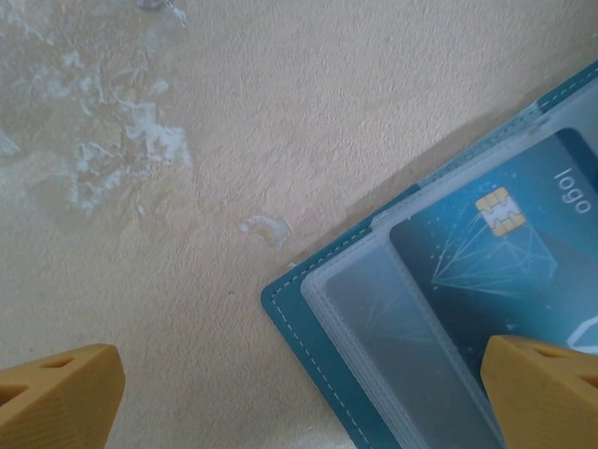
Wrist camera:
The blue credit card near (505,243) is at a depth of 3.7 inches.
The surface at (460,363) is at a depth of 3.8 inches.
The distance separating the blue credit card near (505,243) and the surface at (460,363) is roughly 1.3 inches.
The surface at (344,219) lies at roughly 4.4 inches from the camera.
